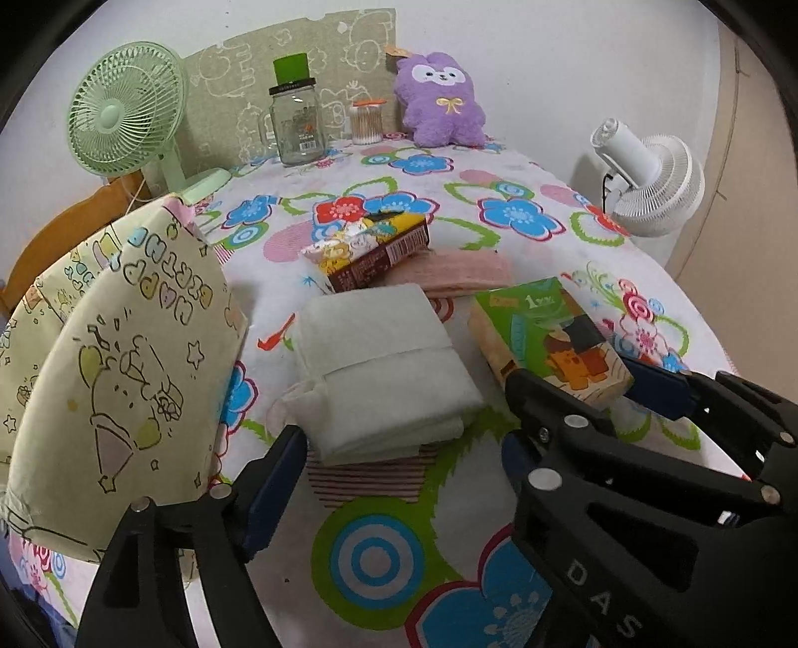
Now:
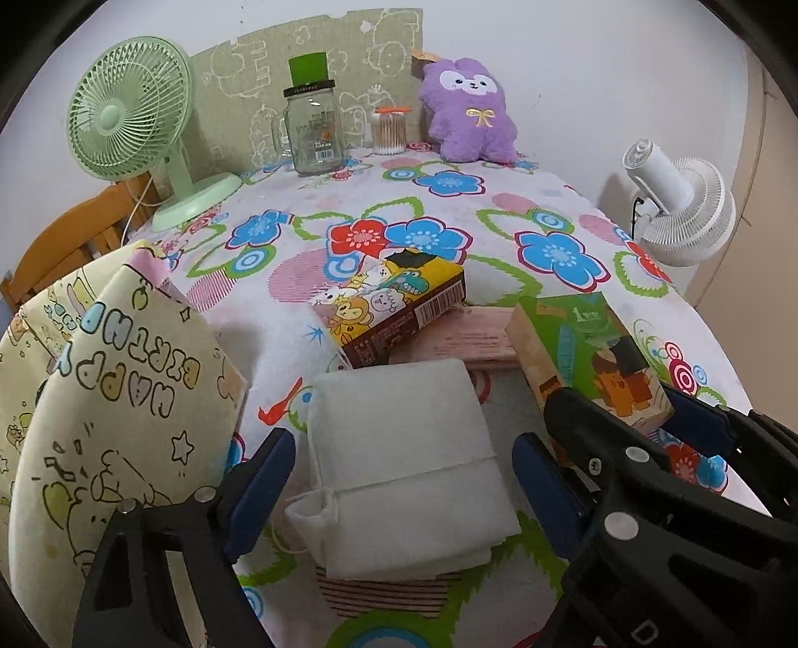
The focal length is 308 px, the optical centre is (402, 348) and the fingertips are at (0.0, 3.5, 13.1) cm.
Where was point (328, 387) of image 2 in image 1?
[316, 304]
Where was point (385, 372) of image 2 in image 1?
[362, 293]
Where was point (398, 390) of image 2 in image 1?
[373, 302]
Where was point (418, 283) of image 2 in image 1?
[389, 229]
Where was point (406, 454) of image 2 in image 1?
[379, 343]
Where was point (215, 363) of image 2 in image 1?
[223, 295]
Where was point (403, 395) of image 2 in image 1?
[377, 305]
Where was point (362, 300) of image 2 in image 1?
[343, 244]
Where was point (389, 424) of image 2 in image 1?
[366, 324]
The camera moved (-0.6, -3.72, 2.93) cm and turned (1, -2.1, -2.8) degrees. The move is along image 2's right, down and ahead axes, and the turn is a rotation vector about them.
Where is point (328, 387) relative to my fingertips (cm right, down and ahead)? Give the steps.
Match in image 1: (316, 304)
Lens distortion: small
Without the rotation = (316, 304) rotated by (-1, 2.1, 2.8) degrees = (330, 306)
Disparity in y = 306 − 387 = -81 px
Pixels from centre = 306 − 348 = -42 px
Depth = (focal length × move down − pixels from centre × move ahead) / disparity = (308 × (-3.72) − (-42) × 2.93) / (-81) = (-1145.76 − (-123.06)) / (-81) = -1022.7 / (-81) = 12.6 cm
Right of the camera = (x − centre x) × depth / focal length = (328 − 402) × 12.6 / 308 = -3.0 cm
Down from the camera = (y − centre y) × depth / focal length = (387 − 348) × 12.6 / 308 = 1.6 cm
Offset = (right, down, depth) − fingertips = (-3.0, 1.6, 12.6) − (0.0, 3.5, 13.1) = (-3.0, -1.9, -0.5) cm
Between the fingers? no
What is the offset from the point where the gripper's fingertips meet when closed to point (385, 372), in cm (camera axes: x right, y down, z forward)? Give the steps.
Match in image 1: (362, 293)
Lens distortion: small
Without the rotation = (362, 293) rotated by (-1, 2.1, 2.8) degrees = (376, 297)
Disparity in y = 297 − 372 = -75 px
Pixels from centre = 297 − 348 = -51 px
Depth = (focal length × move down − pixels from centre × move ahead) / disparity = (308 × (-3.72) − (-51) × 2.93) / (-75) = (-1145.76 − (-149.43)) / (-75) = -996.33 / (-75) = 13.3 cm
Right of the camera = (x − centre x) × depth / focal length = (385 − 402) × 13.3 / 308 = -0.7 cm
Down from the camera = (y − centre y) × depth / focal length = (372 − 348) × 13.3 / 308 = 1.0 cm
Offset = (right, down, depth) − fingertips = (-0.7, 1.0, 13.3) − (0.0, 3.5, 13.1) = (-0.7, -2.5, 0.2) cm
Between the fingers? no
